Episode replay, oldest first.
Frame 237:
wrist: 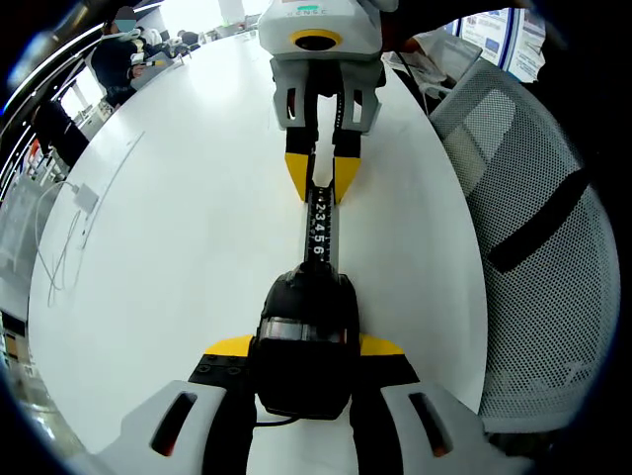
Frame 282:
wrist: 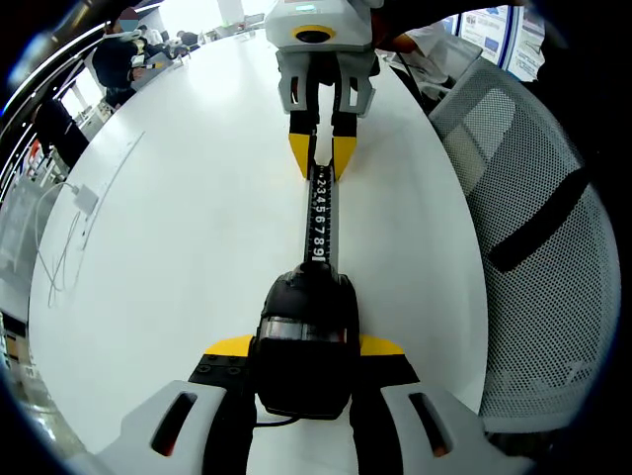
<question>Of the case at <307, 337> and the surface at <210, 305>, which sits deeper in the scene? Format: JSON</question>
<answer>{"result": "surface at <210, 305>"}</answer>
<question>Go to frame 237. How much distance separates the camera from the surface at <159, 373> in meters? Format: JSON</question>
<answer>{"result_m": 0.138}</answer>
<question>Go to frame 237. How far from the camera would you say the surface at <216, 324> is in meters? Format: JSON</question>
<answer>{"result_m": 0.161}</answer>
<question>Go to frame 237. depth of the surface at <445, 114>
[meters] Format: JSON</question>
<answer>{"result_m": 0.234}</answer>
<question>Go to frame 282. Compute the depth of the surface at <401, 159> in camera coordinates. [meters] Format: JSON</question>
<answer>{"result_m": 0.227}</answer>
